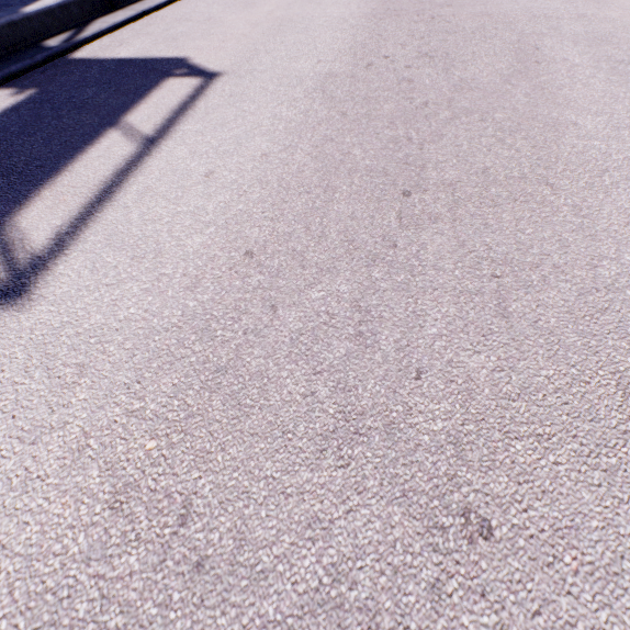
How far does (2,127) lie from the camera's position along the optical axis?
2.23m

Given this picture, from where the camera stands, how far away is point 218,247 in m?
1.39

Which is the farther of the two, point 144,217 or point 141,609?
point 144,217

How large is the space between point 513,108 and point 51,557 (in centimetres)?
281

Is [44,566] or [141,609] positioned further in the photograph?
[44,566]

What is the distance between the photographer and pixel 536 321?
3.63 feet

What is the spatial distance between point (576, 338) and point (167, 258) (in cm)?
142

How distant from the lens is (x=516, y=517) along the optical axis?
0.78 m

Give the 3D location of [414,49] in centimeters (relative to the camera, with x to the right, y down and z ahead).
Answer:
(81, -218, 288)

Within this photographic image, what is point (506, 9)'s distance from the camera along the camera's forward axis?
3.59 m

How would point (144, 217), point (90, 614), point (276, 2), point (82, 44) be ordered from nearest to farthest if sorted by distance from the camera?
point (90, 614) < point (144, 217) < point (82, 44) < point (276, 2)

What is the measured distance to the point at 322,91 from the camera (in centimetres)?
239

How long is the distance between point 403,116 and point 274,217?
118 cm

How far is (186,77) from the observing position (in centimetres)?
270

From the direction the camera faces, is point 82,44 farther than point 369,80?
Yes

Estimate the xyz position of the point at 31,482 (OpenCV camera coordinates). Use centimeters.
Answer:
(-70, 41, 85)

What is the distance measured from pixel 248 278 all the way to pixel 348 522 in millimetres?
834

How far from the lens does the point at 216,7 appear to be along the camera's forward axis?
432 centimetres

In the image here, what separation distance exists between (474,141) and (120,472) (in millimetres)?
2109

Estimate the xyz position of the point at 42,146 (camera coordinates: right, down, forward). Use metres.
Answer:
(-1.61, -1.00, 2.04)

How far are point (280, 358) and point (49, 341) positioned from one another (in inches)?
29.9

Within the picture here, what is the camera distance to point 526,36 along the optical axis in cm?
297

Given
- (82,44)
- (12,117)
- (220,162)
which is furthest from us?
(82,44)
